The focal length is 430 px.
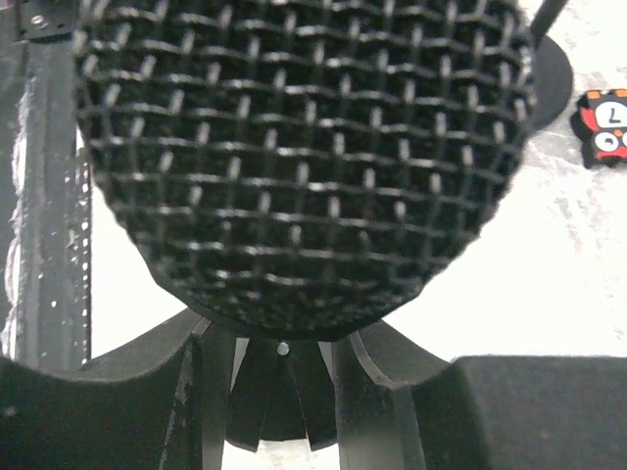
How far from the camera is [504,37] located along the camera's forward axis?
58mm

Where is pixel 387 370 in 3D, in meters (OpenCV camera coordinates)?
(0.006, 0.010, 0.033)

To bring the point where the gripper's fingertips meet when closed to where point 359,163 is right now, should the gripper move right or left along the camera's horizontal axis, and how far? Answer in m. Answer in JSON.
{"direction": "right", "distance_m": 0.016}

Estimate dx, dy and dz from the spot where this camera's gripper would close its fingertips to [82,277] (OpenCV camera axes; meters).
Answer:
(-0.196, 0.020, 0.222)

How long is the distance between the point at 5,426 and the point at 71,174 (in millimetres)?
430

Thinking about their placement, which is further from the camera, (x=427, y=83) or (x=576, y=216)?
(x=576, y=216)

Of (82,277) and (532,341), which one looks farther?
(82,277)

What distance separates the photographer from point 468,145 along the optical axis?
5.7cm

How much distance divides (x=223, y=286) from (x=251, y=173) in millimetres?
17

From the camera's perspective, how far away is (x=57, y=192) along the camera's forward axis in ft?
1.288

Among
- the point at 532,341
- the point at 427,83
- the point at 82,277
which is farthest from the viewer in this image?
the point at 82,277

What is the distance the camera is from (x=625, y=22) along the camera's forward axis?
1.402 ft

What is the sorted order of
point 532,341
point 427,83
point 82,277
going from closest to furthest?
point 427,83
point 532,341
point 82,277

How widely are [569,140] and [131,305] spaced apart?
0.422 metres

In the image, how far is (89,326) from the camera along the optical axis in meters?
0.360

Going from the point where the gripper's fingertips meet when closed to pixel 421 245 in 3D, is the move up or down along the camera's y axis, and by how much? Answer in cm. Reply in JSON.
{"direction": "up", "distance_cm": 1.7}

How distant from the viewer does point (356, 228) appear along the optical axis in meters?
0.057

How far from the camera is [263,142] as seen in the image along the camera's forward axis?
56 millimetres

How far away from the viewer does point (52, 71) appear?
428 mm

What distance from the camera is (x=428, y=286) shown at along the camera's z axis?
0.363 meters

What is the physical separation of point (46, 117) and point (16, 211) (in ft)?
0.332

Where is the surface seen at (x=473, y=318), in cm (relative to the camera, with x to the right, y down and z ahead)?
(13.2, 6.9, 35.4)

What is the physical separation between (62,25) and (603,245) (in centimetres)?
57.0

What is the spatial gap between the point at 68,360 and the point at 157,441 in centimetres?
36.3

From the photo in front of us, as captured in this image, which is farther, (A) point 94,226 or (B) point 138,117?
(A) point 94,226

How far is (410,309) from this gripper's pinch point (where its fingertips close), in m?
0.232

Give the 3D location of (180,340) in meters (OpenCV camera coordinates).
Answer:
(-0.027, 0.022, 0.087)
